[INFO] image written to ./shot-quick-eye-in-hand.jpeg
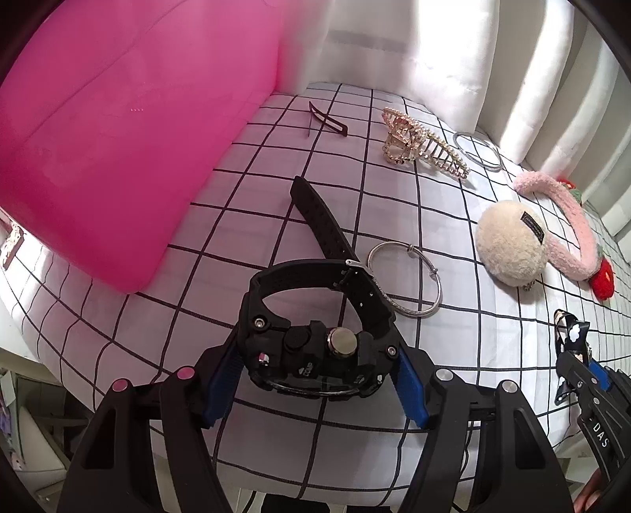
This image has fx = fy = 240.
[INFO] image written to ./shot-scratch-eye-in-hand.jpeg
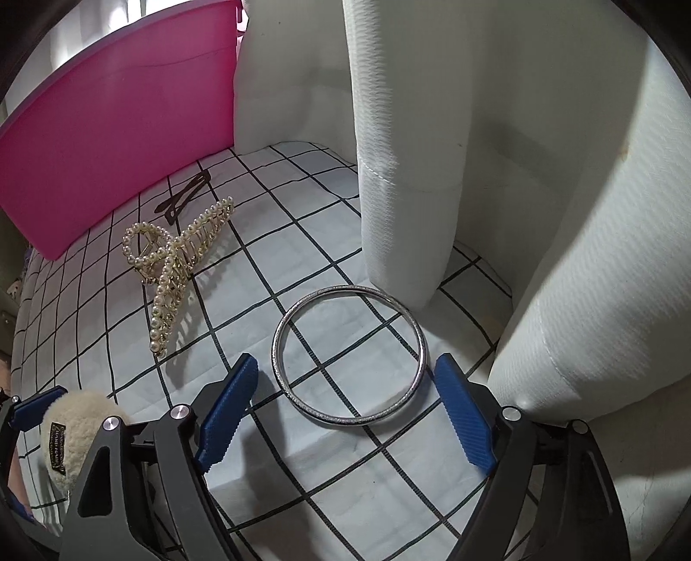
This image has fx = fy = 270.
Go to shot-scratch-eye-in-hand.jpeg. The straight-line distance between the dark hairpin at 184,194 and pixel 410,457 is 10 inches.
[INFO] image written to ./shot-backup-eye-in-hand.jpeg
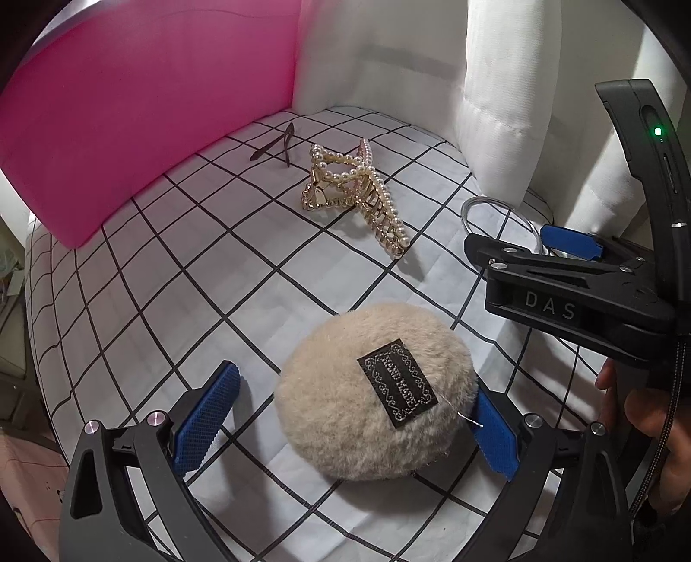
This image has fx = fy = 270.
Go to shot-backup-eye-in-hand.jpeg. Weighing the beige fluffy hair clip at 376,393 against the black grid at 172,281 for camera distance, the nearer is the beige fluffy hair clip.
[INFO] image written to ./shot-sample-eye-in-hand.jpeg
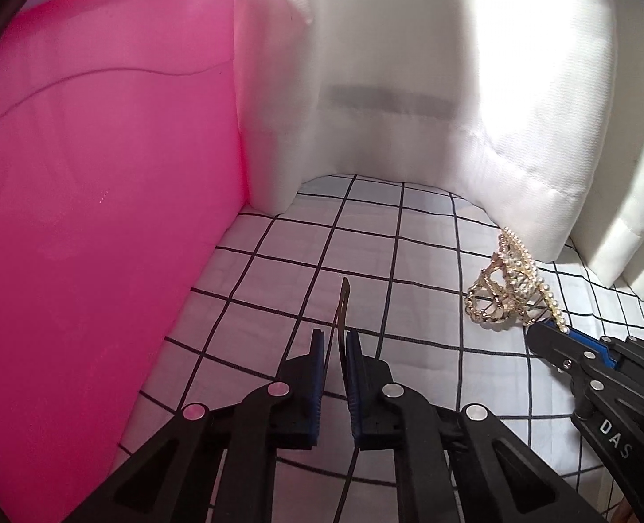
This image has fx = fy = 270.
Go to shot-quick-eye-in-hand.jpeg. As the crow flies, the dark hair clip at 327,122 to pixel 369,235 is 6 inches.
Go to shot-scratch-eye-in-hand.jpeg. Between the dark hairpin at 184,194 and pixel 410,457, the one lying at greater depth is the dark hairpin at 184,194.
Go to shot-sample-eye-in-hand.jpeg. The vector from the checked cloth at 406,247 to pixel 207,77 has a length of 7 inches.
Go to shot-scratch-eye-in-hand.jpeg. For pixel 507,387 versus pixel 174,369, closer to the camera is pixel 507,387.
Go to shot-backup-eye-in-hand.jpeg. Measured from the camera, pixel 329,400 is 3 inches away.
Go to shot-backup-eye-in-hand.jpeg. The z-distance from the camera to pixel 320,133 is 9 inches.
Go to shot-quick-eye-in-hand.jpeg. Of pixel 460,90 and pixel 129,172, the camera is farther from pixel 460,90.
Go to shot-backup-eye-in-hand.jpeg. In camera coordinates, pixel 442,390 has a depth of 3 inches.
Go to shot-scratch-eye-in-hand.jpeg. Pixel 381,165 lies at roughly 3 inches from the camera.
